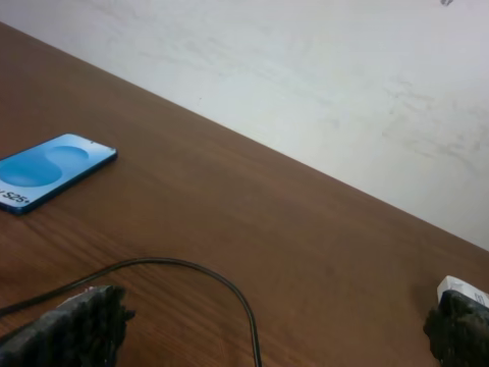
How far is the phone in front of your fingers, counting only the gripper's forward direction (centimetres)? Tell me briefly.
It's 24.2 centimetres.
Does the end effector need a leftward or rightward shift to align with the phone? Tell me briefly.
Left, I think.
